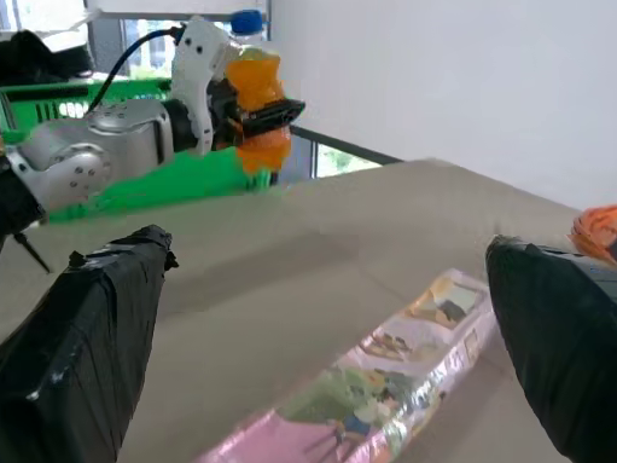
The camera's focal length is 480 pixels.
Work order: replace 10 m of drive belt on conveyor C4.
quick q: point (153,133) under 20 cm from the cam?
No.
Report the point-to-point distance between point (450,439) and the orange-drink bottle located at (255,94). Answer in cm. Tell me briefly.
Roughly 29.4 cm in a straight line.
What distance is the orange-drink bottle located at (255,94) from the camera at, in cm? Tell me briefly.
I'd say 39.7 cm.
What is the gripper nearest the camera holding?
Nothing, its jaws are open
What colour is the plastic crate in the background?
The plastic crate is green.
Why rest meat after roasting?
Resting lets the juices settle back into the meat so it stays moist when sliced.
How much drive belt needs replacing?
10 m
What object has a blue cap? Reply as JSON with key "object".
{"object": "bottle"}
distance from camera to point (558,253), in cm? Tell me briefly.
Roughly 8.6 cm from the viewpoint.
